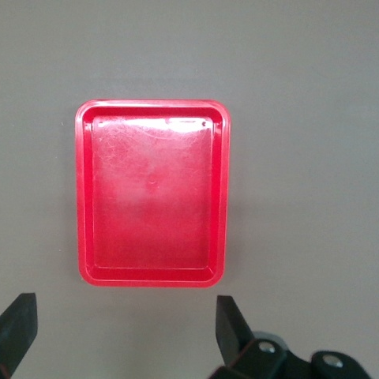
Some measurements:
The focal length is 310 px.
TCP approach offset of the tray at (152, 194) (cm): 40
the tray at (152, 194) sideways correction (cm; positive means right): +2
